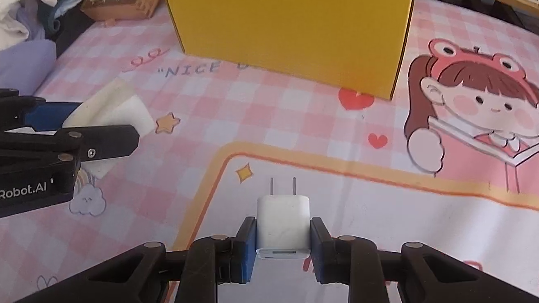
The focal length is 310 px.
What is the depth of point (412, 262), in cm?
7.7
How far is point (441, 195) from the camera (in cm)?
21.3
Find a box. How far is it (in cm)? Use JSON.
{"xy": [292, 23], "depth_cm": 24.4}
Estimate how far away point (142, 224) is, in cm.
21.8
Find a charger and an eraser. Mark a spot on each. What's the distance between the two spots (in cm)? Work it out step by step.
Charger: at (283, 224), depth ≈ 13.2 cm
Eraser: at (115, 113), depth ≈ 15.7 cm
Offset in the image plane ≈ 11.0 cm
Depth offset = 15.7 − 13.2 = 2.5 cm
Distance = √(offset in the image plane² + depth offset²) = √(11.0² + 2.5²) = 11.3 cm
